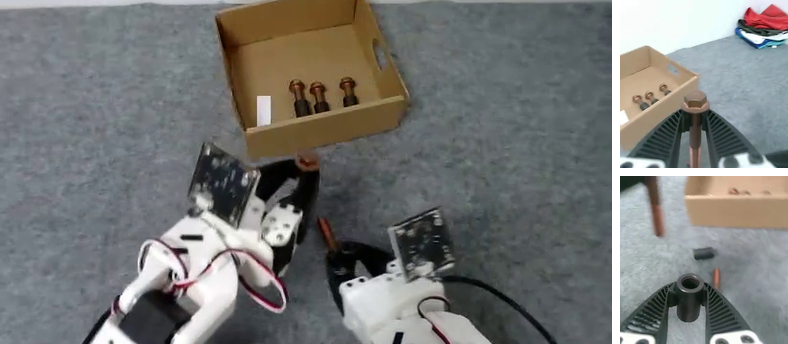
Which is the far one, the spot at pixel 655,303 or the blurred spare sleeve seen at 703,253?
(A) the spot at pixel 655,303
(B) the blurred spare sleeve seen at 703,253
=> (B) the blurred spare sleeve seen at 703,253
Work out whether the spot at pixel 672,241 or the spot at pixel 673,287 is the more distant one.
(A) the spot at pixel 672,241
(B) the spot at pixel 673,287
=> (A) the spot at pixel 672,241
If you measured straight from the spot at pixel 673,287 to the blurred spare sleeve seen at 703,253 with a ruler, what would you get?
(A) 226 mm
(B) 348 mm
(C) 147 mm
=> (C) 147 mm
How far is the spot at pixel 714,294 from me, looking through this camera?
(A) 45 mm
(B) 116 mm
(C) 28 mm
(D) 72 mm
=> (B) 116 mm
What distance is the black sleeve seen at 688,300 from the camera at?
(A) 199 mm
(B) 113 mm
=> (B) 113 mm
Please estimate how far the spot at pixel 672,280 lies from the black sleeve seen at 688,300.
(A) 561 mm
(B) 292 mm
(C) 152 mm
=> (C) 152 mm
